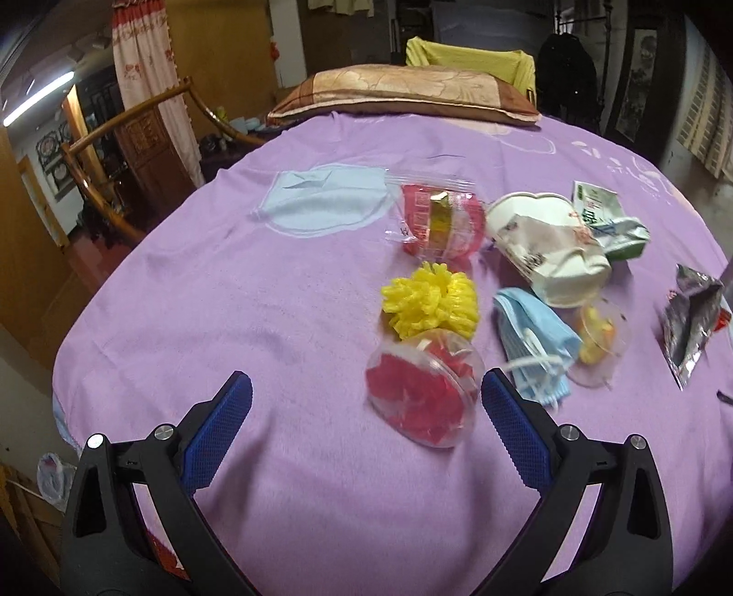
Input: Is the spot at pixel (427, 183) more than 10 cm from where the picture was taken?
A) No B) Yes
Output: B
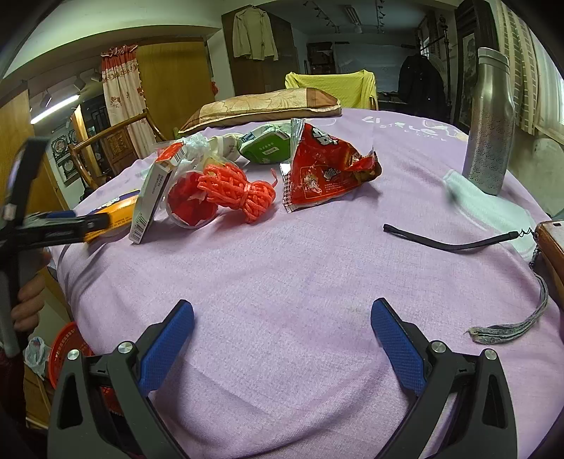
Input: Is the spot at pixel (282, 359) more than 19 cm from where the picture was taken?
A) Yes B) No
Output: B
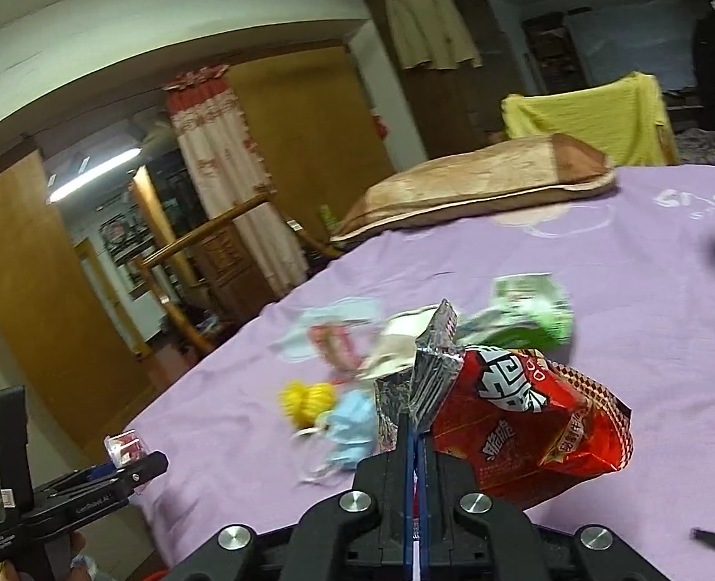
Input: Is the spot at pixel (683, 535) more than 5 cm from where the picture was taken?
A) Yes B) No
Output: A
